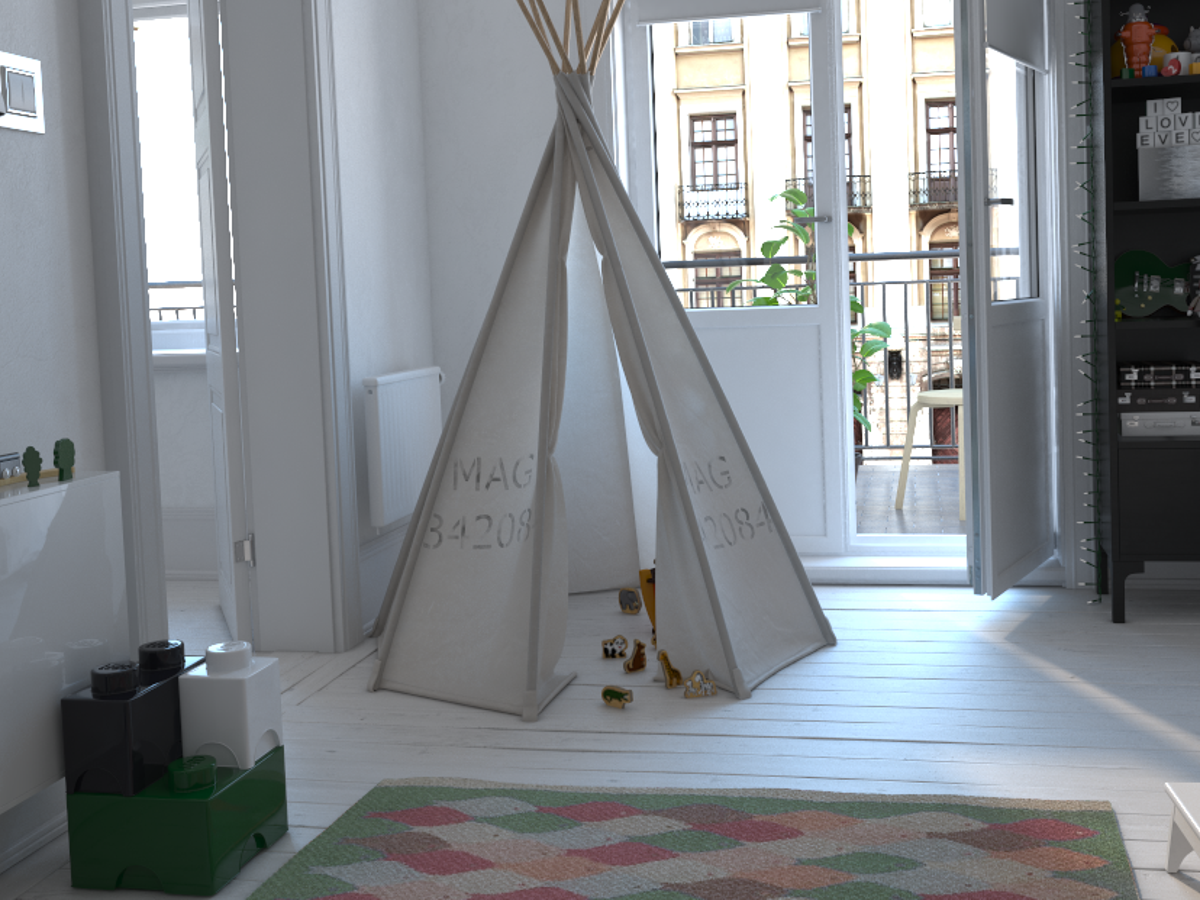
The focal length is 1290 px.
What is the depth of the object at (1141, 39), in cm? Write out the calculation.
Opposite edges: (1144, 6), (1126, 66)
Physical size ≈ 16.2 cm
Size in pixels = √((1144 − 1126)² + (66 − 6)²) = 63 px
Distance = focal length × physical size ÷ size in pixels = 1290 × 16.2 ÷ 63 = 331.7 cm
